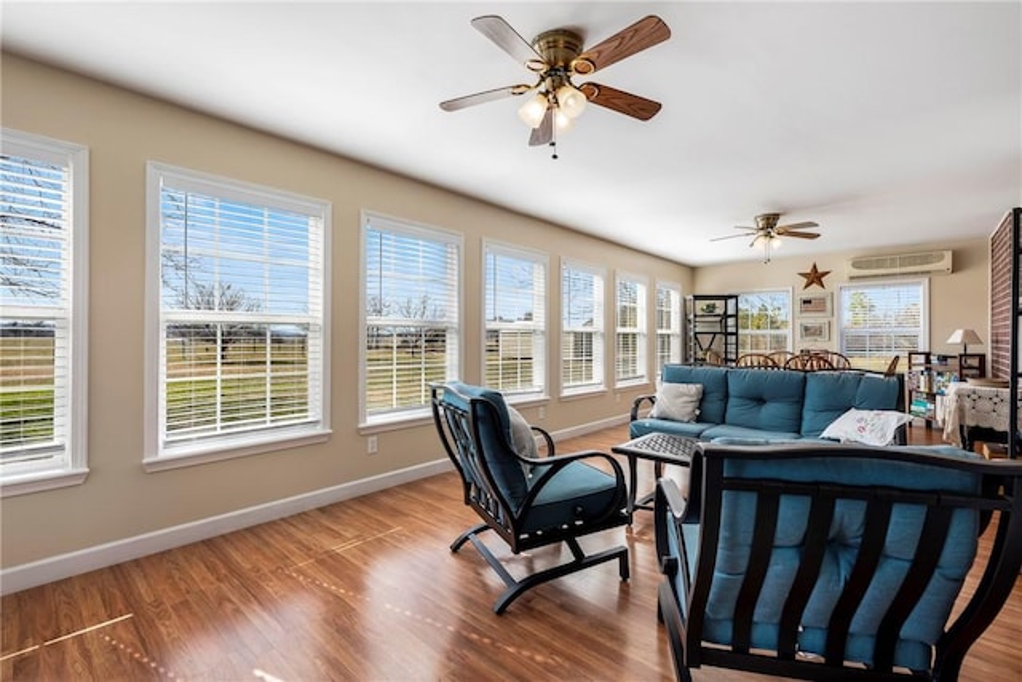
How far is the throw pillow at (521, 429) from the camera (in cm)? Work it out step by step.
Opposite edges: (515, 408), (522, 456)
Actual size: about 25.9 cm
Apparent size = sqrt((522 - 515)^2 + (456 - 408)^2) = 49 px
Focal length: about 470 px
Depth = focal length * actual size / apparent size = 470 * 25.9 / 49 = 248.4 cm
